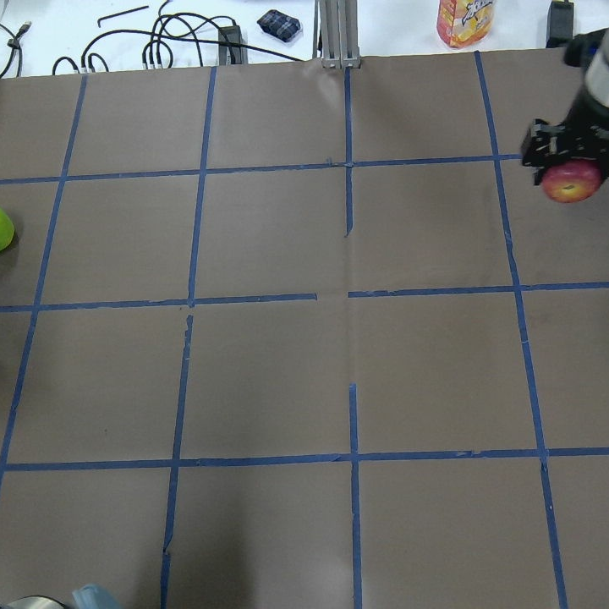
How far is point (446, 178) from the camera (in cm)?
95.4
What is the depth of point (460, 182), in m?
0.95
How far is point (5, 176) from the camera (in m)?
1.01
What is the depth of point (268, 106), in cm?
104.5
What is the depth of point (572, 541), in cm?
72.9
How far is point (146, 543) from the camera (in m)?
0.75
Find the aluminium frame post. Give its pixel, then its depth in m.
(339, 19), 0.976 m
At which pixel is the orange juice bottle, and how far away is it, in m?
(459, 23), 1.166 m
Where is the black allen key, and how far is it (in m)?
(137, 9), 1.284 m
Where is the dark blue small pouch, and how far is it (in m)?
(283, 26), 1.206 m
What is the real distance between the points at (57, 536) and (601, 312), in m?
0.80
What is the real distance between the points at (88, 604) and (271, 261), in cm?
52.5
